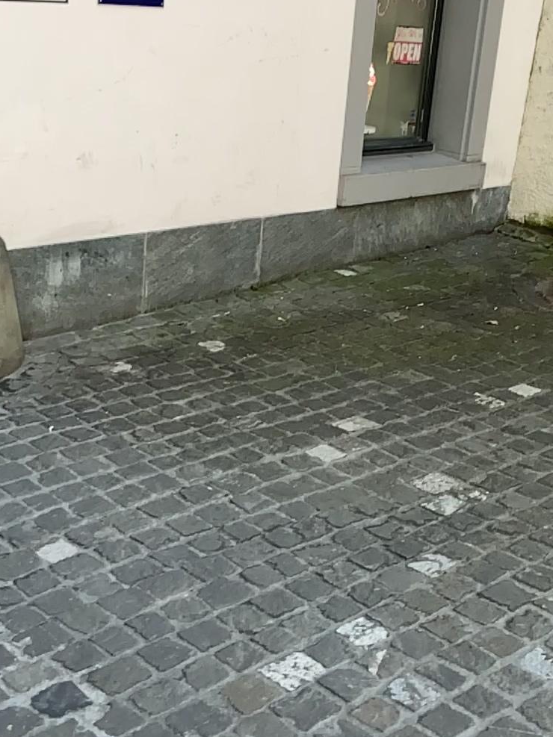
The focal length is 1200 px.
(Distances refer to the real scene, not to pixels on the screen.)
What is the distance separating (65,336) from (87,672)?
210 centimetres

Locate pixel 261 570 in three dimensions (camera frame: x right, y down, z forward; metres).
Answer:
(-0.03, 0.47, 2.79)

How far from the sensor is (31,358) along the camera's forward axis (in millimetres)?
4152

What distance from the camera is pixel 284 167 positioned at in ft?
16.2

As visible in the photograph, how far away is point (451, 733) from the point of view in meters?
2.21

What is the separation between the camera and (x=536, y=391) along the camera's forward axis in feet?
13.0

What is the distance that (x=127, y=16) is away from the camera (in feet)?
13.7

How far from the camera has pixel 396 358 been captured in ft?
13.9

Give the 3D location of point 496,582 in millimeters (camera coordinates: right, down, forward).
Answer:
(510, 495, 2741)

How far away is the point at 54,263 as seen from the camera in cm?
434

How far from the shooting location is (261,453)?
3436mm

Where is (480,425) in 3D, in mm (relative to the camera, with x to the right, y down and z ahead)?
(631, 177, 3670)

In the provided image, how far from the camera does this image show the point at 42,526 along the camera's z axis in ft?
9.86
